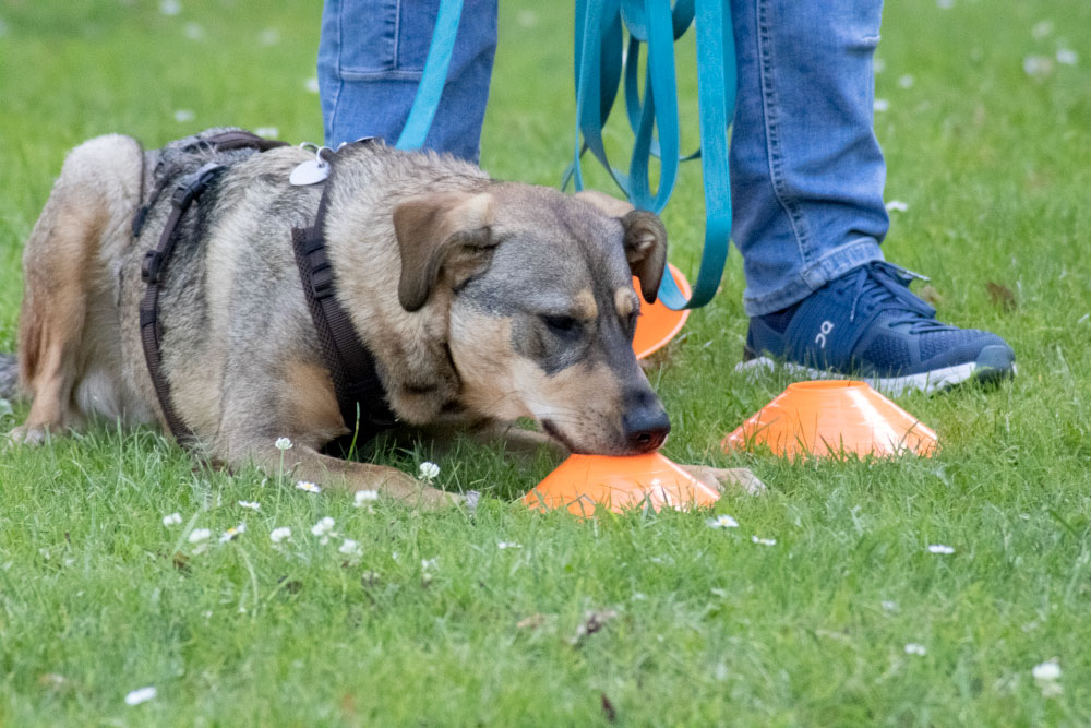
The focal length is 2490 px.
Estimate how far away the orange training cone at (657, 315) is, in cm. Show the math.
Opposite edges: (671, 264), (637, 359)
True size ≈ 40.8 cm
Apparent size = sqrt((671 - 637)^2 + (359 - 264)^2) = 101 px
Distance = focal length * true size / apparent size = 2490 * 40.8 / 101 = 1005.9 cm
